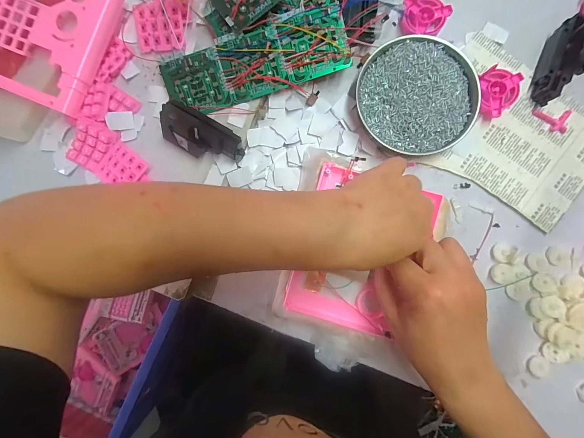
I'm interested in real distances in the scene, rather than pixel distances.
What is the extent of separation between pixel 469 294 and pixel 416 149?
0.18 m

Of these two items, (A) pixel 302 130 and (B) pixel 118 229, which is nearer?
(B) pixel 118 229

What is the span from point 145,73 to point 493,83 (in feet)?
1.37

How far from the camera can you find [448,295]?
0.21 metres

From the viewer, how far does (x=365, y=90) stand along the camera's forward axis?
33.1 cm

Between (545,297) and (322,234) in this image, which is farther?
(545,297)

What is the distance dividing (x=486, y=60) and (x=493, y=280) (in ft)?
0.87

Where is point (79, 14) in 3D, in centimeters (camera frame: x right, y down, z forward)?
(-24.3, -23.3, 32.0)

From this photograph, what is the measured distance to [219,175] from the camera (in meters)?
0.33

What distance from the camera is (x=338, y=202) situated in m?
0.20

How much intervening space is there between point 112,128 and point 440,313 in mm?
395

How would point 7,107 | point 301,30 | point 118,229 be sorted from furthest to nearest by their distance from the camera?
point 7,107
point 301,30
point 118,229

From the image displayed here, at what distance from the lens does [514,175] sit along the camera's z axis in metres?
0.33

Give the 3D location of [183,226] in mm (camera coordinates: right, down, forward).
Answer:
(-69, 4, 178)

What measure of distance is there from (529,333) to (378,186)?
0.28m

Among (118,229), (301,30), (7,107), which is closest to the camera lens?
(118,229)

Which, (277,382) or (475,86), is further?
(277,382)

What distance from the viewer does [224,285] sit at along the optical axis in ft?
1.15

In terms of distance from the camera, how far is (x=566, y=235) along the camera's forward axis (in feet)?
1.07

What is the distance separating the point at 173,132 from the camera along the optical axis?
0.32 meters

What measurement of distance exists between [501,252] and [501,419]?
0.18 m

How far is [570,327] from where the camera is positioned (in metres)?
0.31

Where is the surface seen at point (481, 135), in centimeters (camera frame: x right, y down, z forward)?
(22.7, -10.0, 33.6)
